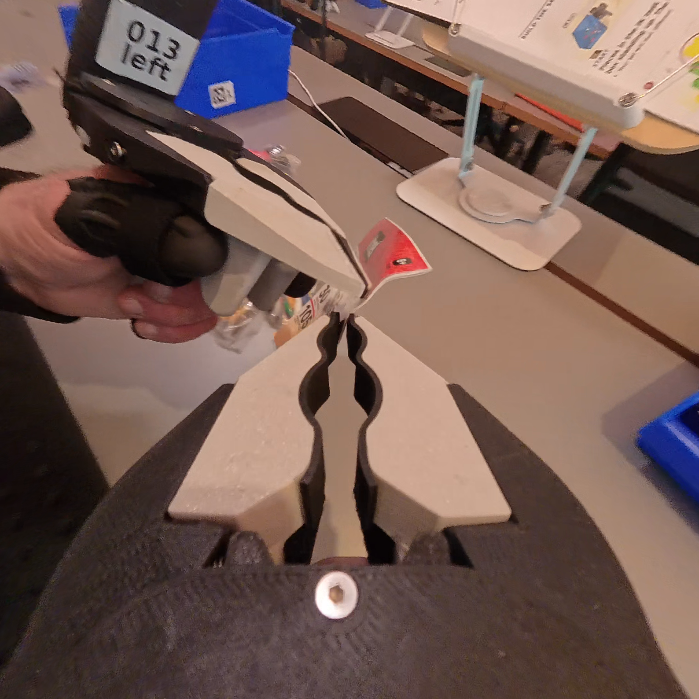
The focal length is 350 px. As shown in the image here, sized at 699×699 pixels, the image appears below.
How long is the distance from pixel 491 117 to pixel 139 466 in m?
2.710

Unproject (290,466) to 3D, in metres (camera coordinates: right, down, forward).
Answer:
(-0.012, 0.024, 0.072)

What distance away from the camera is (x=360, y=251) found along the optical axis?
0.177 meters

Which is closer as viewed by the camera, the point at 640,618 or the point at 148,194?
the point at 640,618

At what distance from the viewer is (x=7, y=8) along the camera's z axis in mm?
1172

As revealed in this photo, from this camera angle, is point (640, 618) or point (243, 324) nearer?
point (640, 618)

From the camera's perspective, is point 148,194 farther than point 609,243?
No

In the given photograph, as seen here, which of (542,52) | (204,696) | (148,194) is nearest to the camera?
(204,696)

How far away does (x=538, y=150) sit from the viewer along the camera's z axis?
1836 millimetres

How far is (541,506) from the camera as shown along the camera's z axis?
0.218ft

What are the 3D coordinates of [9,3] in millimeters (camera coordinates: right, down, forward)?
(-1184, -1200, 1202)

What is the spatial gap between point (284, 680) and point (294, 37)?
3.104 meters

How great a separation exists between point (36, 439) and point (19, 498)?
0.042 m

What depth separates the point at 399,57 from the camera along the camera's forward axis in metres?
1.782

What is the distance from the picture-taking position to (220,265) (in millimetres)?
144

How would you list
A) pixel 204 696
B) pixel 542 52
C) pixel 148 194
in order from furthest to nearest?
pixel 542 52
pixel 148 194
pixel 204 696

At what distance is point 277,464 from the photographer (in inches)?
2.84

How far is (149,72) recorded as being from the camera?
0.172 metres

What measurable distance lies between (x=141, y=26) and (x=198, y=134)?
51 mm

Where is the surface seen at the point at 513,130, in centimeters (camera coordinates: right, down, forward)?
(71.1, -95.9, 157.2)

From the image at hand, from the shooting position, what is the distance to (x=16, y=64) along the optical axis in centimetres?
92.5

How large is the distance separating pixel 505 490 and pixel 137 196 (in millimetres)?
161

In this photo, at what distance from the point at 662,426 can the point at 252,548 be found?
0.336 m
